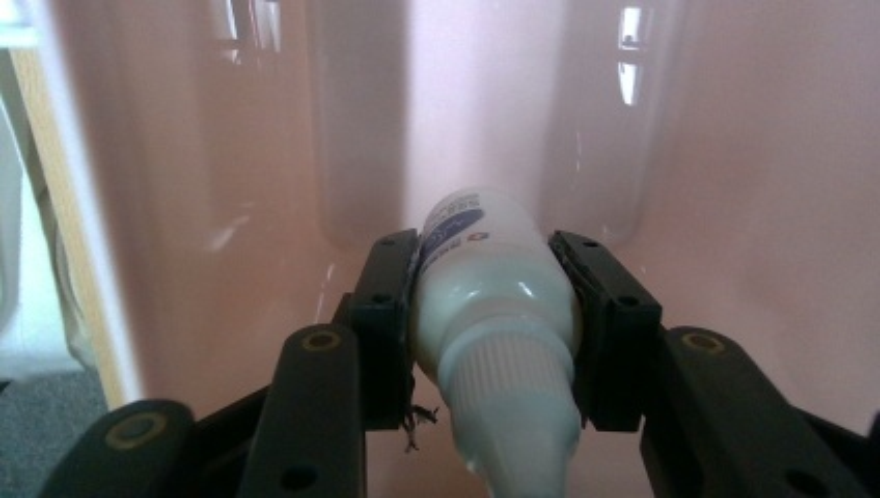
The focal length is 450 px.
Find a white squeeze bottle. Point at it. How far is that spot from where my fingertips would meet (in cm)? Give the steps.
Where the fingertips would meet: pixel (474, 275), depth ≈ 11.2 cm
White squeeze bottle: pixel (497, 316), depth ≈ 7.1 cm
Forward = object depth − fingertip depth = 7.1 − 11.2 = -4.1 cm
Right of the fingertips ≈ 0.0 cm
Down from the fingertips ≈ 0.4 cm
Total distance = √(forward² + right² + down²) = √((-4.1)² + 0.0² + 0.4²) = 4.1 cm
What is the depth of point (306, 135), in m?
0.181
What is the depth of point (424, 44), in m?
0.172
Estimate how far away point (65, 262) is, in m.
0.230
